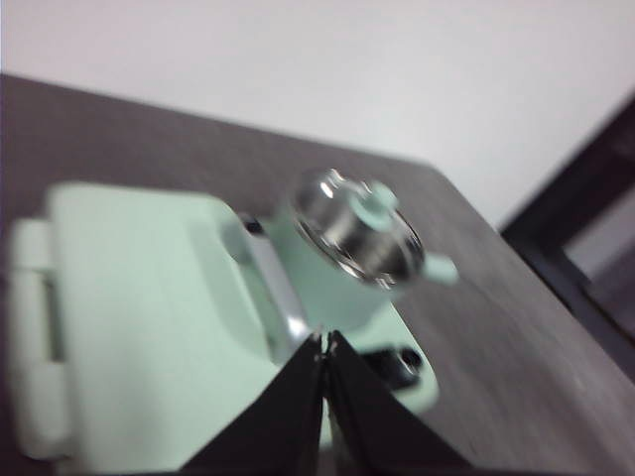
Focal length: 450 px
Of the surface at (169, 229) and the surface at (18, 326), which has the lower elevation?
The surface at (18, 326) is lower.
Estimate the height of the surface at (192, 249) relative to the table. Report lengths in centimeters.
It's 8.7 cm up.
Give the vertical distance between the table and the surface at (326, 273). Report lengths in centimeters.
Its height is 12.7 cm.
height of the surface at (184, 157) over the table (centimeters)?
Its height is 0.0 cm.
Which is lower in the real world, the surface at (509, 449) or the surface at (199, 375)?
The surface at (509, 449) is lower.
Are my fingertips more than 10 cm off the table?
yes
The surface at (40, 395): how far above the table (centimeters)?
It's 7.5 cm up.
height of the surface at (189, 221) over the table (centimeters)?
Its height is 8.6 cm.
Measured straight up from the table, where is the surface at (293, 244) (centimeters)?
It's 12.5 cm up.
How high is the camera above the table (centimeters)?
It's 36.2 cm up.
